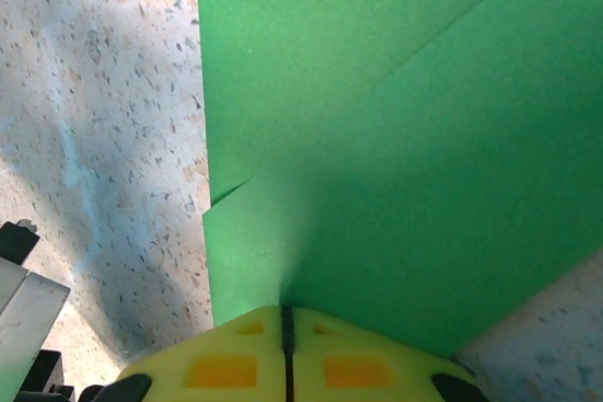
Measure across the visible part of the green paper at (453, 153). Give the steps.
True size ≈ 3.4 cm
Opposite edges: (392, 74), (551, 279)
Size in pixels = √((551 - 392)² + (279 - 74)²) = 259 px
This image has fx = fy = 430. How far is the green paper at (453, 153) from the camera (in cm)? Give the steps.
Depth = focal length · true size / size in pixels = 430 · 3.4 / 259 = 5.6 cm
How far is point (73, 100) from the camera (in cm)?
13.3
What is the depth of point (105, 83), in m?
0.116
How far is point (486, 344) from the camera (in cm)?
6.4
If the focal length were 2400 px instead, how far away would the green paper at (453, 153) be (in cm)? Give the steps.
Depth = focal length · true size / size in pixels = 2400 · 3.4 / 259 = 31.5 cm
